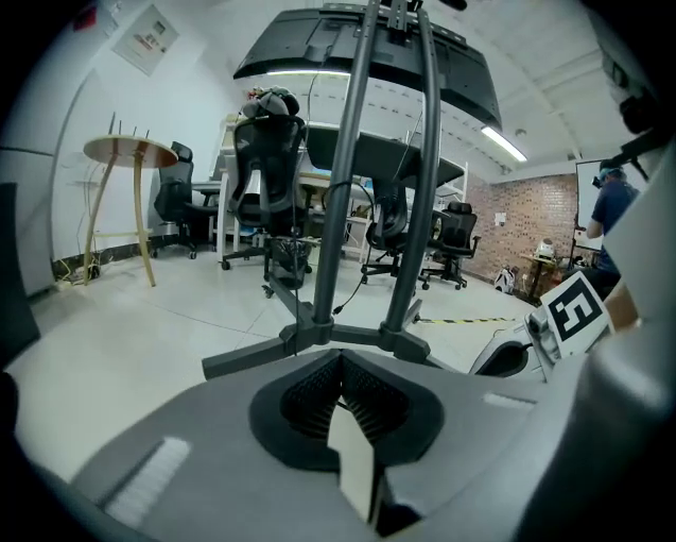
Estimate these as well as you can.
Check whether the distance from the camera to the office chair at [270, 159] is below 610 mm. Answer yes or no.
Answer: No
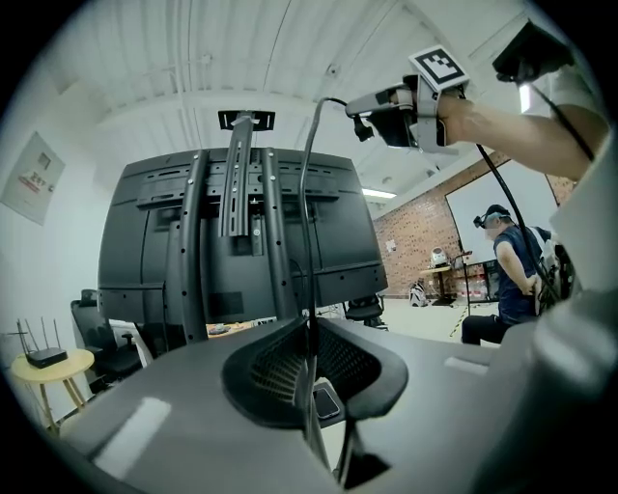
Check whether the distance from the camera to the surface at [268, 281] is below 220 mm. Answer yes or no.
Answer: No
